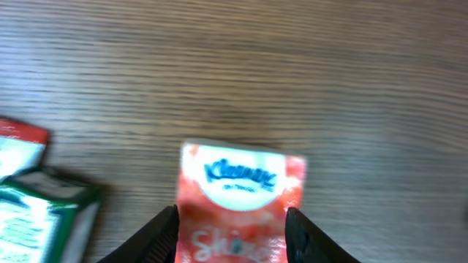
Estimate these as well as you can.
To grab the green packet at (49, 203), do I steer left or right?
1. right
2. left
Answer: 2. left
